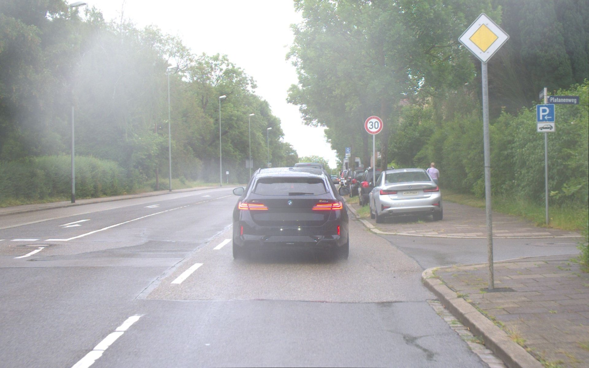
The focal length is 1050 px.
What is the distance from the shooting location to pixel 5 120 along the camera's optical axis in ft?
172

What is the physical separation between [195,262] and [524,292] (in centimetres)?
605

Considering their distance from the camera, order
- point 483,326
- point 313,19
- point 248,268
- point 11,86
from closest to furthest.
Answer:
point 483,326 < point 248,268 < point 313,19 < point 11,86

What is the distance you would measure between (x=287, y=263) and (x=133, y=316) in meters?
5.93

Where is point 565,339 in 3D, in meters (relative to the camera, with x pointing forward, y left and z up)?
(8.30, -2.15, -1.25)

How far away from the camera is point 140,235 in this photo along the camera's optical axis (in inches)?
862

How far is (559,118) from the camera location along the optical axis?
81.6 feet

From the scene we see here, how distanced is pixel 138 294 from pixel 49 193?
137 feet

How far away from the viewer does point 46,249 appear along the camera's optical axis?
742 inches

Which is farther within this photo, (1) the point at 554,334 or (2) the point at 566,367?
(1) the point at 554,334

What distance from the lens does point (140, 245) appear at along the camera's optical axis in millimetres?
19254

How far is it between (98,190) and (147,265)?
48.3 meters

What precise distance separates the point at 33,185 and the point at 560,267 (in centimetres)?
3993

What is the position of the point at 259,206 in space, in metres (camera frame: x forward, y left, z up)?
(15.98, 0.50, -0.40)

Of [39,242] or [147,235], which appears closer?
[39,242]

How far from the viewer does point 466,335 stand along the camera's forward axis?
9269 millimetres

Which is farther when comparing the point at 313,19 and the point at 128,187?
the point at 128,187

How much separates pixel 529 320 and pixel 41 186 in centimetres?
4442

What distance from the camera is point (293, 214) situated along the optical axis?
52.3 feet

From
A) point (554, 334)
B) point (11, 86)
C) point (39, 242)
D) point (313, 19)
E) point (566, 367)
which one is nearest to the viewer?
point (566, 367)

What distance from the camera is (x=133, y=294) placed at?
1176 cm

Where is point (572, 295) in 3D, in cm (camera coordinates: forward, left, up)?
(1104, -294, -120)

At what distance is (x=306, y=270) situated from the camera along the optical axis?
1582 cm
